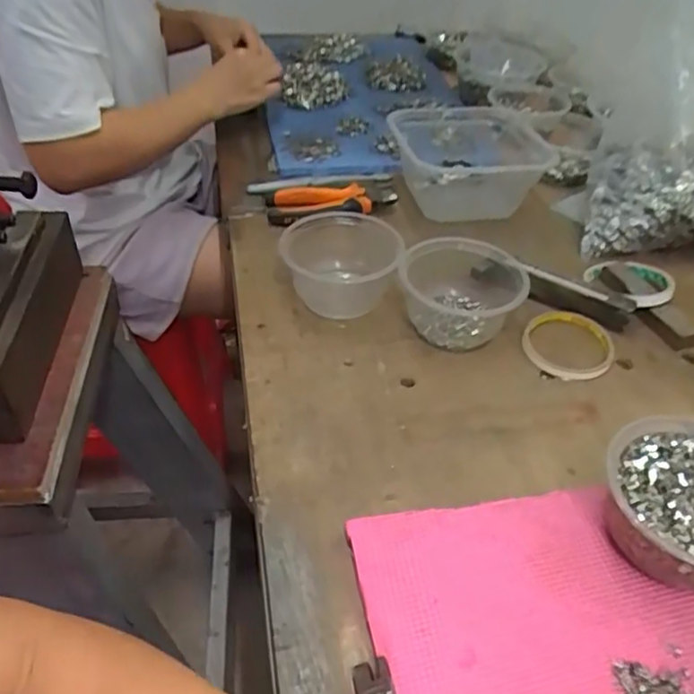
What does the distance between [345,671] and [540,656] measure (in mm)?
116

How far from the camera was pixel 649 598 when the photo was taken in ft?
1.336

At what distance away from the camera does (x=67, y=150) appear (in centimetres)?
73.2

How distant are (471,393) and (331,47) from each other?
85.0cm

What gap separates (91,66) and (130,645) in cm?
61.8

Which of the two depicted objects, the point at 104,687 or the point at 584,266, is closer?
the point at 104,687

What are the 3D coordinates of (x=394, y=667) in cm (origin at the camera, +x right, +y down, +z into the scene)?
(2.8, 18.4, 36.5)

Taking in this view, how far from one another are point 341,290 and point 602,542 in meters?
0.314

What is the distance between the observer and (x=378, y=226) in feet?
2.025

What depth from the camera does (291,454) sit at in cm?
49.0

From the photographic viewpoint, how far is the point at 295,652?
383mm

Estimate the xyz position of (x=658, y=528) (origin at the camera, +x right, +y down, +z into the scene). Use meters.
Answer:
(0.190, 0.111, 0.388)

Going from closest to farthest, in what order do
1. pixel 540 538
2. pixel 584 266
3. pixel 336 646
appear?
pixel 336 646, pixel 540 538, pixel 584 266

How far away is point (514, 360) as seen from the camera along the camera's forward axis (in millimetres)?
581

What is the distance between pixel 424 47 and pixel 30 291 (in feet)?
2.944

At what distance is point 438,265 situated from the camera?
618 mm

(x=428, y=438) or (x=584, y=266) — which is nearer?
(x=428, y=438)

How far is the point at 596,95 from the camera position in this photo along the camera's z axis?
936 millimetres

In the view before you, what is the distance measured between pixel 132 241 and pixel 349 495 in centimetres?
60.4

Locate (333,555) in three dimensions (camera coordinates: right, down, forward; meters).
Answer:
(-0.009, 0.141, 0.431)

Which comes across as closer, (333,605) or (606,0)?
(333,605)

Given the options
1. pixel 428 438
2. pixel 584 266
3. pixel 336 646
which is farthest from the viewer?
pixel 584 266

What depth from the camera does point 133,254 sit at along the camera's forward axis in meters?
0.919
